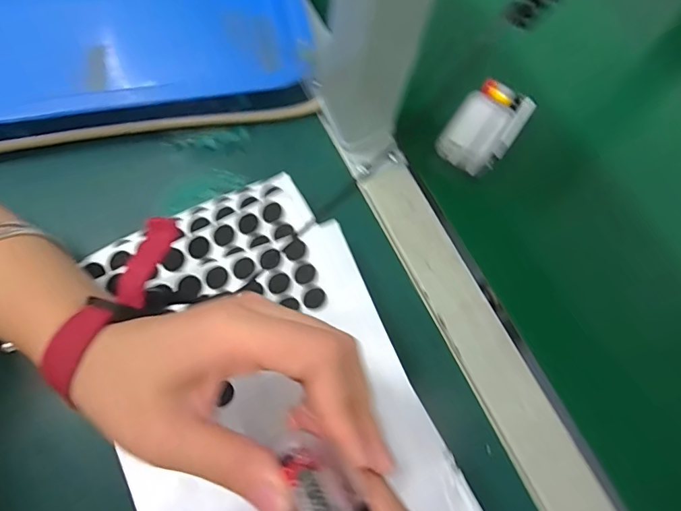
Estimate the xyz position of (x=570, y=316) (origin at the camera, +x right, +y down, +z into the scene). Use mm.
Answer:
(370, 98, 734)

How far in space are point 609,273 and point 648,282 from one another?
55 millimetres

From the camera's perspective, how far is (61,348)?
18.3 cm

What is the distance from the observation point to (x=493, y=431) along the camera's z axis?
11.16 inches

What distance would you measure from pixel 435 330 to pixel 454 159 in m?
0.130

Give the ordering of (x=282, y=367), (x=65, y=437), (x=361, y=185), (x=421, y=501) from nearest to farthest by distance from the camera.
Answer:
(x=282, y=367), (x=421, y=501), (x=65, y=437), (x=361, y=185)

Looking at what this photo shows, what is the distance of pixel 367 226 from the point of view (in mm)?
331

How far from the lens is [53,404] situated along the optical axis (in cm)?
27.2

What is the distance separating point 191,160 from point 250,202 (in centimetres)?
7.2

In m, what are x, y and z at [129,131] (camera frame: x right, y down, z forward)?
(-0.154, -0.091, 0.333)

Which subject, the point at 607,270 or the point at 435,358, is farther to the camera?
the point at 607,270

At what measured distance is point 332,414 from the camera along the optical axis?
0.151 metres

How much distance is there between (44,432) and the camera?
0.868ft

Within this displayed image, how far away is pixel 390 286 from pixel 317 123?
137 mm

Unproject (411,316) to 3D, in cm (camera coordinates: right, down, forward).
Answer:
(4.9, 4.2, 31.3)

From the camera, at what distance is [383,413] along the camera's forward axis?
0.247m

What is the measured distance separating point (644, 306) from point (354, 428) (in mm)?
710

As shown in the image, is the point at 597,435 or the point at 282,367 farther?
the point at 597,435

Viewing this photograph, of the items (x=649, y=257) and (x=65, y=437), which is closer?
(x=65, y=437)

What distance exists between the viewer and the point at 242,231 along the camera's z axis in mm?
292

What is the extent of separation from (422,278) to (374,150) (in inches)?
4.06

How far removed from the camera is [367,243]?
1.080ft

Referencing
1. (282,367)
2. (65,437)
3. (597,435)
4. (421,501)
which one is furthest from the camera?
(597,435)
